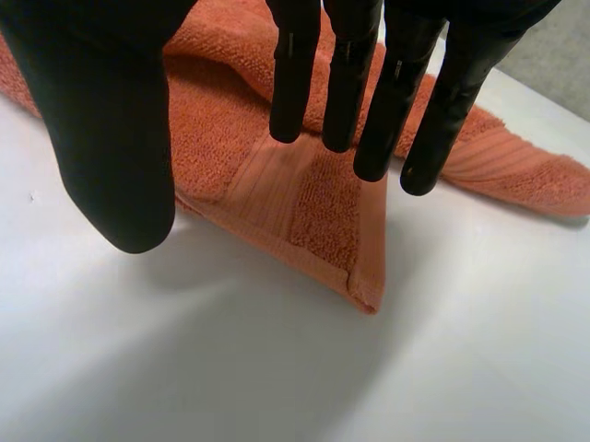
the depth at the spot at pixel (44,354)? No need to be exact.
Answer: approx. 14 cm
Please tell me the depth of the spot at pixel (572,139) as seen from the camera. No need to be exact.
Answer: approx. 46 cm
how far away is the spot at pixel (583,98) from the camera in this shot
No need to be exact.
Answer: approx. 51 cm
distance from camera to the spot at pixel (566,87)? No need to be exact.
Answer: approx. 52 cm
